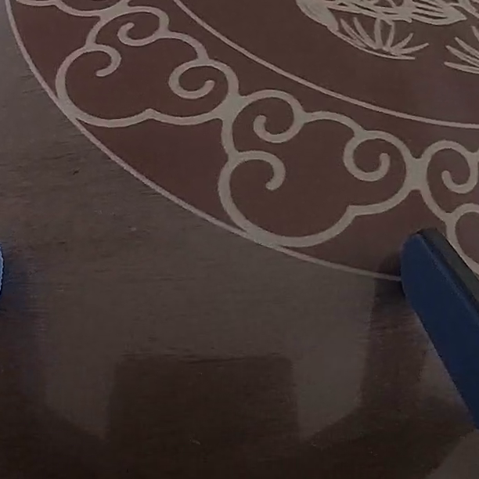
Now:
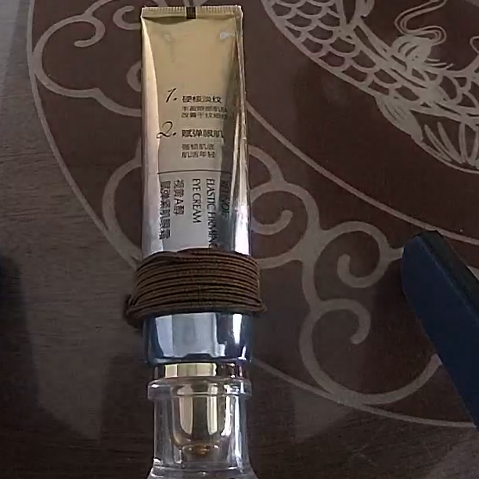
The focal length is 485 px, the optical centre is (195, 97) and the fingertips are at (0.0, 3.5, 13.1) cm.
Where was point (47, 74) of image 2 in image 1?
out of view
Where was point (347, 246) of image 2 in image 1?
[263, 108]
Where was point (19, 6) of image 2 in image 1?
out of view
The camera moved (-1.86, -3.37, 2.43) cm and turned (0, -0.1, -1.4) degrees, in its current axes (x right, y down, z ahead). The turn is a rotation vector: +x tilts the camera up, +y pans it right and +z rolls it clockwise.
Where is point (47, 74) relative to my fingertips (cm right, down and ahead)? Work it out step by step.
Same point in image 1: out of view, so can't triangulate
Estimated depth ≈ 14.6 cm
Right of the camera = (x - centre x) * depth / focal length = (47 - 195) * 14.6 / 485 = -4.5 cm
Down from the camera = (y - centre y) * depth / focal length = (74 - 97) * 14.6 / 485 = -0.7 cm
From the fingertips = (right, down, depth) - fingertips = (-4.5, -0.7, 14.6) - (0.0, 3.5, 13.1) = (-4.5, -4.2, 1.5) cm
Between the fingers? no
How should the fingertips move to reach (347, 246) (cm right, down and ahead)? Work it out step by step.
Same point in image 1: (263, 108)
Lens distortion: significant, but it mostly cancels in the depth
Corrected for the turn = (263, 108) rotated by (0, 0.1, 1.4) degrees = (264, 110)
Disparity in y = 110 - 246 = -136 px
Pixels from centre = 110 - 97 = 13 px
Depth = (focal length * move down - pixels from centre * move ahead) / disparity = (485 * (-3.37) - 13 * 2.43) / (-136) = (-1634.45 - 31.59) / (-136) = -1666.04 / (-136) = 12.3 cm
Right of the camera ≈ 4.1 cm
Down from the camera ≈ 4.0 cm
From the fingertips = (right, down, depth) - fingertips = (4.1, 4.0, 12.3) - (0.0, 3.5, 13.1) = (4.1, 0.5, -0.8) cm
Between the fingers? maybe
